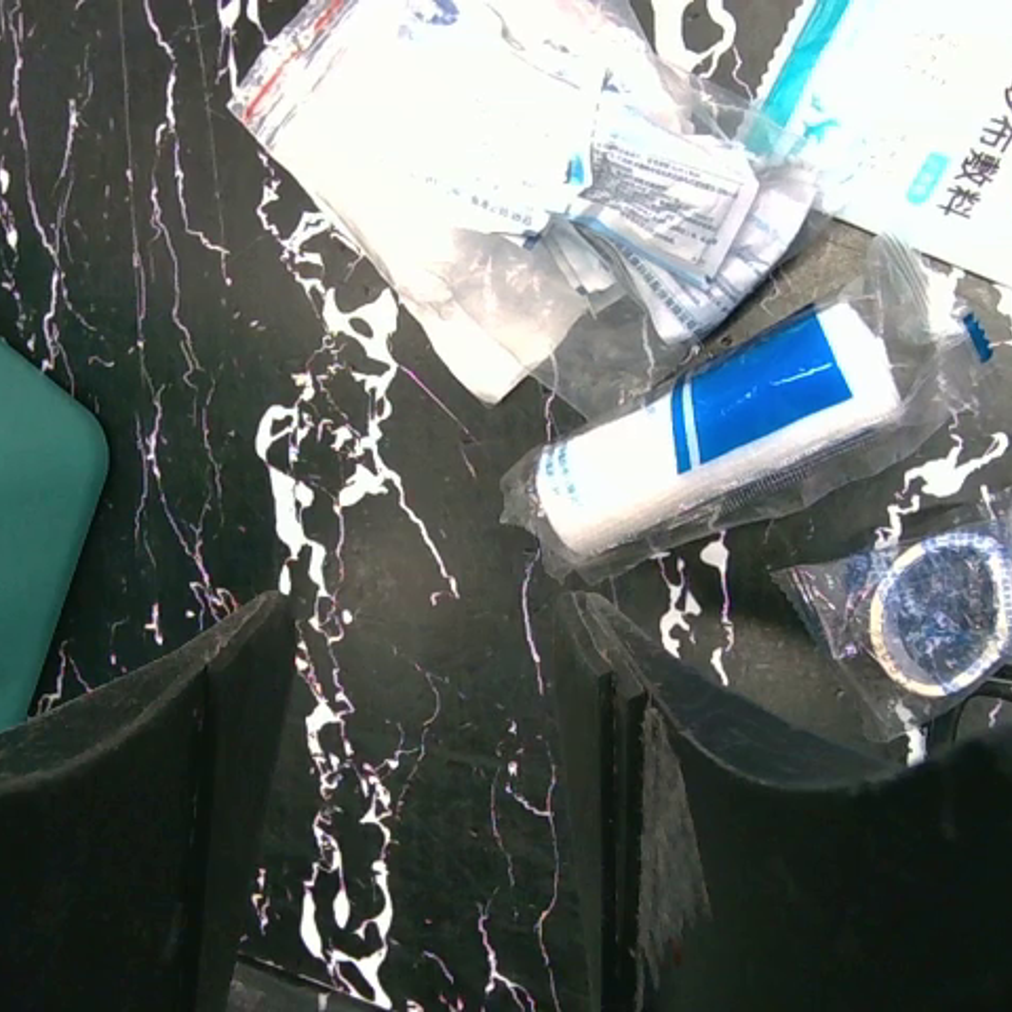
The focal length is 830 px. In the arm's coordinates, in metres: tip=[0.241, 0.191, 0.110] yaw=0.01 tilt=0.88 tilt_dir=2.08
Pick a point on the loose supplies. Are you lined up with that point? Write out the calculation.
Loose supplies: at (509, 171)
Spot straight below the gripper: (560, 549)
Gap right in the picture ≈ -0.009 m
Gap up in the picture ≈ 0.088 m
Picture right, in the arm's axes = (cos(yaw), sin(yaw)) = (cos(0.01), sin(0.01)) = (1.000, 0.010)
Picture up, in the arm's axes = (-sin(yaw), cos(yaw)) = (-0.010, 1.000)
Move = gap right * picture right + gap up * picture up = -0.009 * (1.000, 0.010) + 0.088 * (-0.010, 1.000) = (-0.010, 0.088) m
Target = tip + move = (0.241, 0.191) + (-0.010, 0.088) = (0.231, 0.279) m
Length of the move = sqrt((-0.010)^2 + 0.088^2) = 0.089 m
Lined up (within 0.02 m)? 0.089 >= 0.02, so no
